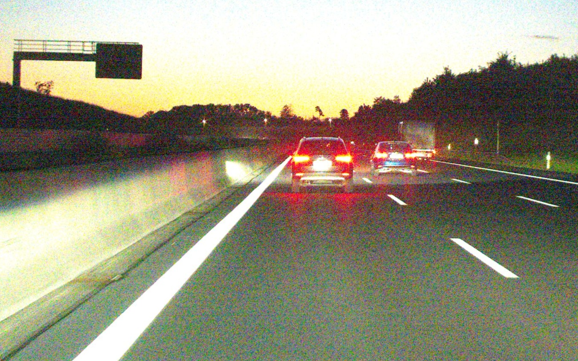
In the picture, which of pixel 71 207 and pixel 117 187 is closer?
pixel 71 207

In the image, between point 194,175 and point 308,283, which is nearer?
point 308,283

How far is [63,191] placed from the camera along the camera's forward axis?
52.5 ft

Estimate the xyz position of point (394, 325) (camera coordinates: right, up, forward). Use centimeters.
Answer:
(87, -118, 1207)

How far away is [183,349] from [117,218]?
938 cm

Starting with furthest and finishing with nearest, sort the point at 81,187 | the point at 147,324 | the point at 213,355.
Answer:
1. the point at 81,187
2. the point at 147,324
3. the point at 213,355

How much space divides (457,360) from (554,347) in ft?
3.84

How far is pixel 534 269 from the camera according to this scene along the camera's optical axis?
17.0 metres

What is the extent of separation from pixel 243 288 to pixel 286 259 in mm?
3441

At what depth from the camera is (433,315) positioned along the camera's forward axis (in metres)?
12.7

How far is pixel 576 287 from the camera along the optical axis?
597 inches

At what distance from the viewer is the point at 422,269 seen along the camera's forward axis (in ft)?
56.1

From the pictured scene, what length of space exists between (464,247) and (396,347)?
32.2 feet

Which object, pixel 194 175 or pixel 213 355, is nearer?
pixel 213 355

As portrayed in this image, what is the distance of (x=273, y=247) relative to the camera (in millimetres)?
20201

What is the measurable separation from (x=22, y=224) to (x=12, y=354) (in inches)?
132

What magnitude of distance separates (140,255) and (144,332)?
25.9 feet

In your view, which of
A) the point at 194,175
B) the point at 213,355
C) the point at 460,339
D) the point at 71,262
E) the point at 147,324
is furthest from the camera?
the point at 194,175

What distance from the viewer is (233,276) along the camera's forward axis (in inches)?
635

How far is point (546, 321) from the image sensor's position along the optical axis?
12.3 metres

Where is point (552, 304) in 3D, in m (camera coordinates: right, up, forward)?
(2.42, -1.14, 13.48)

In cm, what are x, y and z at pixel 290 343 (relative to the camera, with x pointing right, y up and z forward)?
(2, -122, 1104)

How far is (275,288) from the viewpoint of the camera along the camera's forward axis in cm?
1487
